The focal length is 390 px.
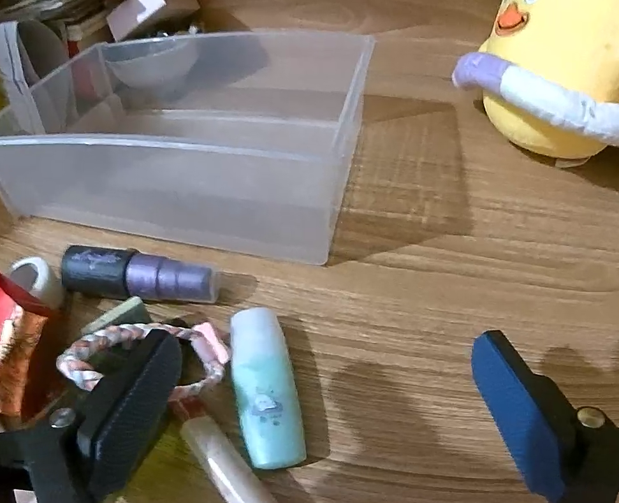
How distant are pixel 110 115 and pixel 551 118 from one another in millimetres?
367

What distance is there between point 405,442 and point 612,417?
10.5 centimetres

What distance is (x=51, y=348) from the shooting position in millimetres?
156

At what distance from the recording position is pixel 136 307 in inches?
6.53

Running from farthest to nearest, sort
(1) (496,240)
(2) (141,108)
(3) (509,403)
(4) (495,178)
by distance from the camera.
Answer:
(2) (141,108)
(4) (495,178)
(1) (496,240)
(3) (509,403)

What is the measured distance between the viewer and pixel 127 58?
0.302 m

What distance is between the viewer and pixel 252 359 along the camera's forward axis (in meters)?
0.159

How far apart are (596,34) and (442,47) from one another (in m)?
0.195

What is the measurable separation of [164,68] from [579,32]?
1.064 feet

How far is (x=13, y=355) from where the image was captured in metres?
0.133

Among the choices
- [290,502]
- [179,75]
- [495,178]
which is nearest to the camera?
[290,502]

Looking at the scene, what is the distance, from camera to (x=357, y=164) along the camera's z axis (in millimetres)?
268

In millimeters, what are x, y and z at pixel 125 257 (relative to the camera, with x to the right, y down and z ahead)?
(-93, 4, 185)

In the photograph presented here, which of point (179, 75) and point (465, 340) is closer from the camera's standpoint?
point (465, 340)

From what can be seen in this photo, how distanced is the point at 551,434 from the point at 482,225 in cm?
17.8

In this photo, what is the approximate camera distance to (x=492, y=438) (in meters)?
0.140

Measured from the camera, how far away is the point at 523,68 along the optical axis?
197mm

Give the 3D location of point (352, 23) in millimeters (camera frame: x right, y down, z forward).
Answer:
(41, -227, 346)

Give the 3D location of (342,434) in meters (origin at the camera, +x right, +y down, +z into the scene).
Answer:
(0.013, 0.075, 0.149)

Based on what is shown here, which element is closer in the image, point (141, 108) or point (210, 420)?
point (210, 420)

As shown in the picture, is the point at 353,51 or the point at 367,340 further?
the point at 353,51

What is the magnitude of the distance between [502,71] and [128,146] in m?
0.217

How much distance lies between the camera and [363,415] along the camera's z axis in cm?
15.4
